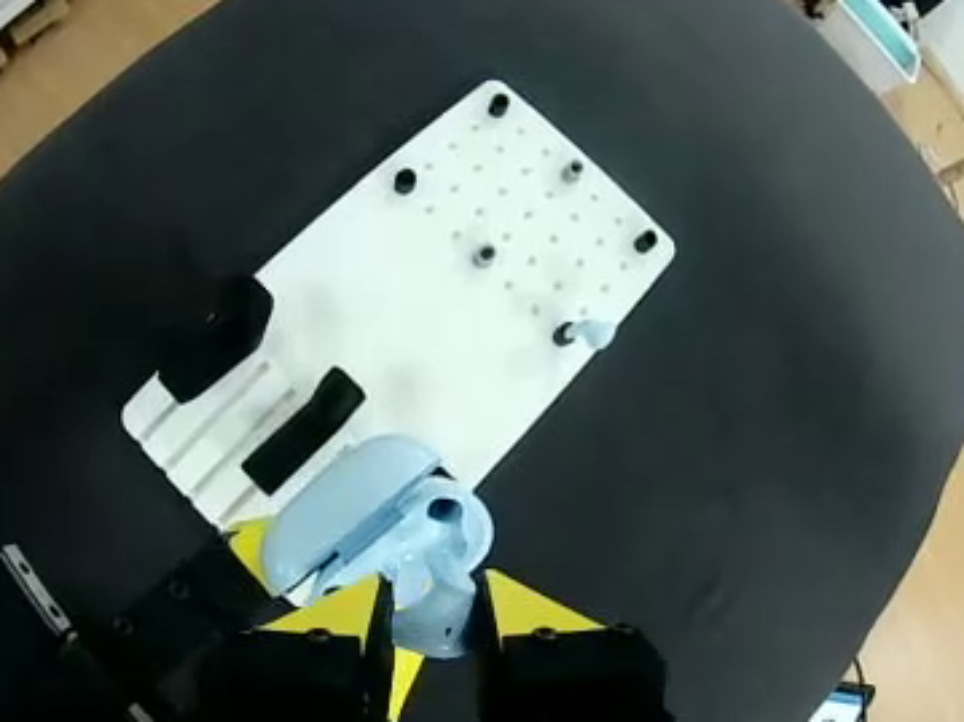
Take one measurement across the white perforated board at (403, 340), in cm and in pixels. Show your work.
True size ≈ 15.7 cm
Endpoints: (301, 234), (507, 449)
Apparent size = √((507 − 301)² + (449 − 234)²) = 298 px
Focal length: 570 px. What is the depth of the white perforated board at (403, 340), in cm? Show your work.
Depth = focal length × true size / apparent size = 570 × 15.7 / 298 = 30.0 cm
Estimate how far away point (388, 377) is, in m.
0.286
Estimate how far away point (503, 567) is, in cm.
28.8
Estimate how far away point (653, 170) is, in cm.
33.8
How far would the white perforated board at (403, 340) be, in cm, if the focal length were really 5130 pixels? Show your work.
Depth = focal length × true size / apparent size = 5130 × 15.7 / 298 = 270.3 cm
